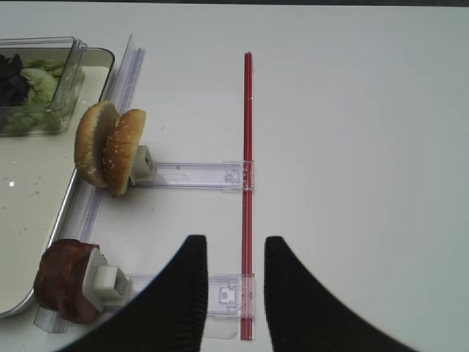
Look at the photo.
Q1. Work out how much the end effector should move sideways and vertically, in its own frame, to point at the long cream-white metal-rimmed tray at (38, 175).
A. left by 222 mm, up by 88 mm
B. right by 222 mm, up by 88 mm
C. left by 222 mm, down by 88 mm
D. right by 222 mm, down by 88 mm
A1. C.

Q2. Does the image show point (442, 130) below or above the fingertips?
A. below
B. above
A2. B.

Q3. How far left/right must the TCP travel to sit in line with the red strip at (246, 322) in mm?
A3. right by 10 mm

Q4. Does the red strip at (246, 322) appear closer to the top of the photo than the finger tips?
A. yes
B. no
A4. B.

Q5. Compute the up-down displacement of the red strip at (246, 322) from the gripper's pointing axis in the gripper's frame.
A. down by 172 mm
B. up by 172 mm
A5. A.

